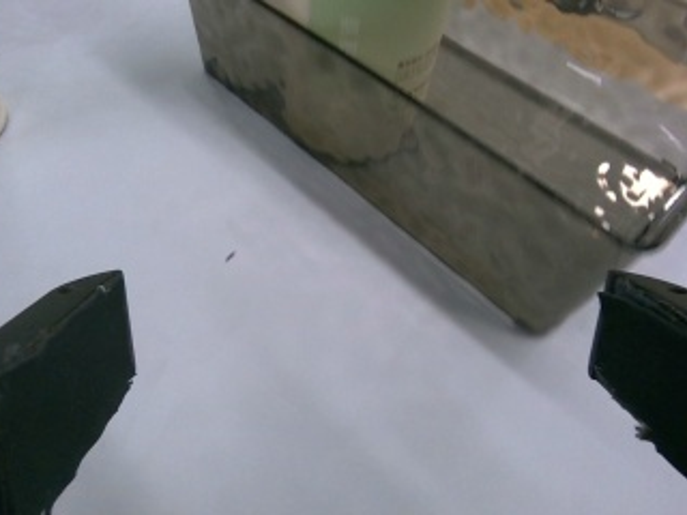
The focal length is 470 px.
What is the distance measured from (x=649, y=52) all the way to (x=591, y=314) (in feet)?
0.467

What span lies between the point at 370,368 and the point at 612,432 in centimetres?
10.1

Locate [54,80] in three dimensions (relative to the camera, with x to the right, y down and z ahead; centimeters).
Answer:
(-18.3, -11.3, 28.5)

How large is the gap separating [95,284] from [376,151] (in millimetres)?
157

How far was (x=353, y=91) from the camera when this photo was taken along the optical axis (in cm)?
19.9

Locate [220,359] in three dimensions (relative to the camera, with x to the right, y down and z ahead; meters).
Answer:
(-0.053, 0.044, 0.198)

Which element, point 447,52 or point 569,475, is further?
point 447,52

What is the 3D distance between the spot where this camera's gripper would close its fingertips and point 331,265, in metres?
0.114

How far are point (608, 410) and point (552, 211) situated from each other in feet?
0.320

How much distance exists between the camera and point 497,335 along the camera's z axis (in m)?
0.213

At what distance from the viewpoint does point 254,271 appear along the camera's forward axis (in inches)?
8.74

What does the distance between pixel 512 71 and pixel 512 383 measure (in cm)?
20.8

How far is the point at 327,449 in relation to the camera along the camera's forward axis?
7.19 inches

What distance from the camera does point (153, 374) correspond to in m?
0.193

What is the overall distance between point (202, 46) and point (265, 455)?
232mm

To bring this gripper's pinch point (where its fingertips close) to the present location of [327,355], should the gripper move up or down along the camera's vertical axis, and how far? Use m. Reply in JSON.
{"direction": "down", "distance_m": 0.036}

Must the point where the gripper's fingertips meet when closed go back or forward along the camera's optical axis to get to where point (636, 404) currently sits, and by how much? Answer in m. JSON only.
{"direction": "back", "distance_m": 0.034}

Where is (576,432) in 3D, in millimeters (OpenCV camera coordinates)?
(94, 71, 193)

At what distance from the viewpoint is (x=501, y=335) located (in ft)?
0.699

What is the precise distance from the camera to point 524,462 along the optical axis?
18.6 cm

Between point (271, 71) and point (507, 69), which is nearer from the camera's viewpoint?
point (271, 71)

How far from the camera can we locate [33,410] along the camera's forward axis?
2.30 inches

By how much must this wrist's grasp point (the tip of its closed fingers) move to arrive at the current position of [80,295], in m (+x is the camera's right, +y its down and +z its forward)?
(-0.045, 0.000, -0.040)

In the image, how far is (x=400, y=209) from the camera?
227 millimetres

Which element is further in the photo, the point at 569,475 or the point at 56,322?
the point at 569,475

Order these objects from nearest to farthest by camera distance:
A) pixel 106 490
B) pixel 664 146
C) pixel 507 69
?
1. pixel 106 490
2. pixel 664 146
3. pixel 507 69

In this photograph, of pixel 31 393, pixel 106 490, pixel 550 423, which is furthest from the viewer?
pixel 550 423
